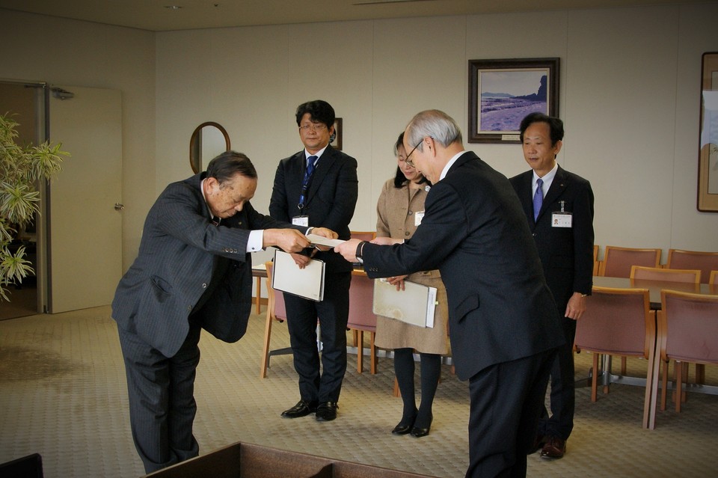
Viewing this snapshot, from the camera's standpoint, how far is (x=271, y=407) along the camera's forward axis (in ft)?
16.8

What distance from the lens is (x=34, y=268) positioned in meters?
10.8

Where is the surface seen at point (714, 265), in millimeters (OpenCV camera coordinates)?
(3286, 242, 6801)

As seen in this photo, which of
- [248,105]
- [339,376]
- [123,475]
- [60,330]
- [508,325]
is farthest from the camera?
[248,105]

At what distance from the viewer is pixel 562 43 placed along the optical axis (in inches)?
312

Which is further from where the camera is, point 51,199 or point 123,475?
point 51,199

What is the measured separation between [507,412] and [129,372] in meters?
1.56

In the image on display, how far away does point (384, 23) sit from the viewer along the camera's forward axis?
8648mm

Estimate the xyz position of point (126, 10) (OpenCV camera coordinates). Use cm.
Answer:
(-267, -261, 842)

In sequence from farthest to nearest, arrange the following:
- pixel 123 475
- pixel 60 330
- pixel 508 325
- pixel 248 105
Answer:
pixel 248 105
pixel 60 330
pixel 123 475
pixel 508 325

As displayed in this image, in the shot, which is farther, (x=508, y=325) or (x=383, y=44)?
(x=383, y=44)

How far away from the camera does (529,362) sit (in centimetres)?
263

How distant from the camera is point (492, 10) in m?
8.02

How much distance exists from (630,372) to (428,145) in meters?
4.24

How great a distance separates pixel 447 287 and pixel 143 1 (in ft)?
21.2

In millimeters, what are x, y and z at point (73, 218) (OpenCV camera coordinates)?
(-3432, -243, 8852)

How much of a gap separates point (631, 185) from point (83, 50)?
659 centimetres

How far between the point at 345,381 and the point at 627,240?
3.78m

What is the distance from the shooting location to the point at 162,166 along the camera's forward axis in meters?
9.87

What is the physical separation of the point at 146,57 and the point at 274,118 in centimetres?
196

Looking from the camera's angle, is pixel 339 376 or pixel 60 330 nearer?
pixel 339 376

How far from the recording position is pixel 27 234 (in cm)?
1137

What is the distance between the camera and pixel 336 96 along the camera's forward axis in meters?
8.95
